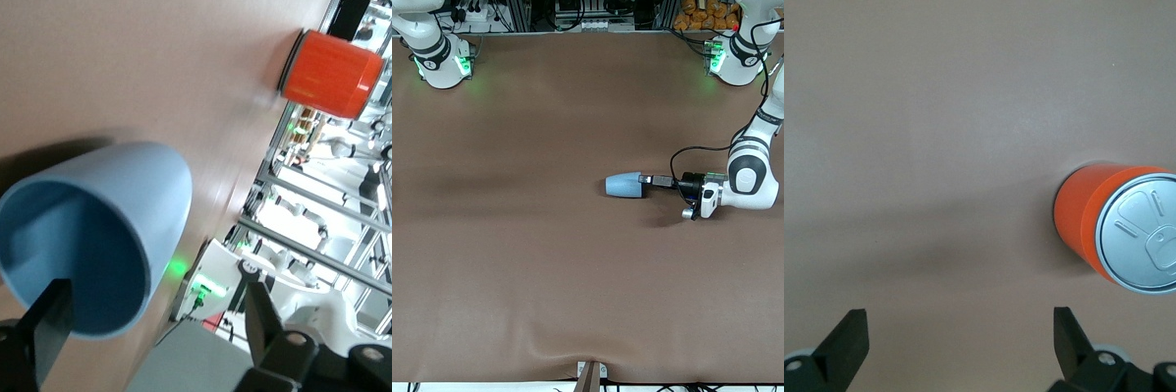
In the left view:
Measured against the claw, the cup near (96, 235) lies left.
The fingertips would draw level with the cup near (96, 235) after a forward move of 2 inches.
